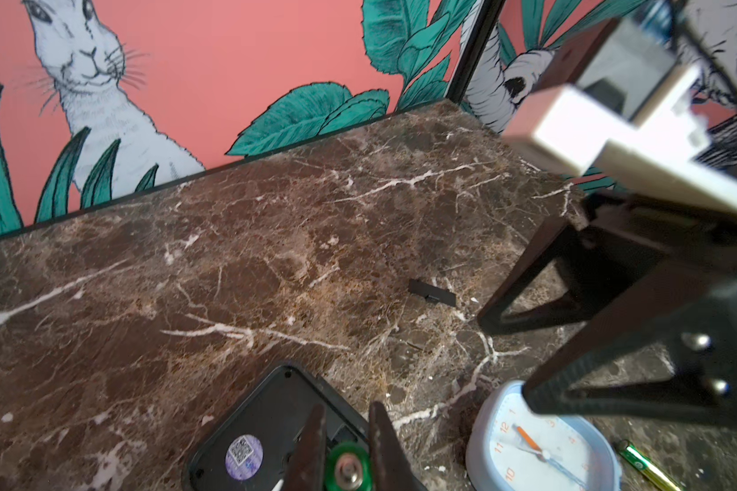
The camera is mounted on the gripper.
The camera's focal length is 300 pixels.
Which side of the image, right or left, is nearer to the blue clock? Right
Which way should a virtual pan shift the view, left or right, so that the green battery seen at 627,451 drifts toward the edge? Left
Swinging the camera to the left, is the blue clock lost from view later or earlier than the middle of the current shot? Earlier
